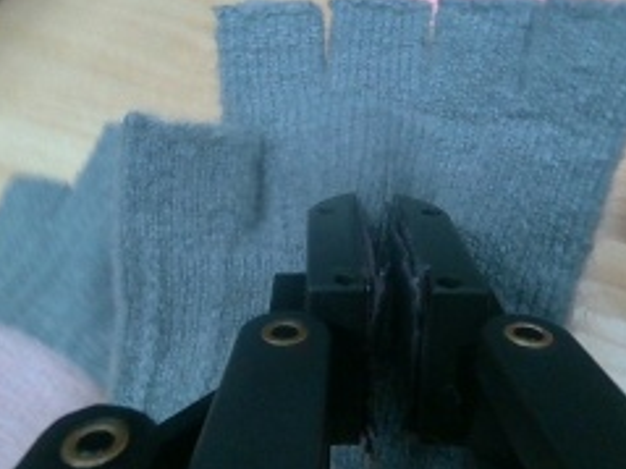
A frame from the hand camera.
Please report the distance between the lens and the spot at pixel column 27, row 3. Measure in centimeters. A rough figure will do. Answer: roughly 34cm
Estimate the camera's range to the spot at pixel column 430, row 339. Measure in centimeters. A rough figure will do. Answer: roughly 8cm
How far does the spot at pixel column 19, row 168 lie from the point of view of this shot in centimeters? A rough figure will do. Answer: roughly 27cm
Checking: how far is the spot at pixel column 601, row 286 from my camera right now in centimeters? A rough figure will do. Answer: roughly 20cm
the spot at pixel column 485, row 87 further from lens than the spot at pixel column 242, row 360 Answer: yes
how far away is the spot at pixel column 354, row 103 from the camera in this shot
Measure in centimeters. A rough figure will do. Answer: roughly 13cm
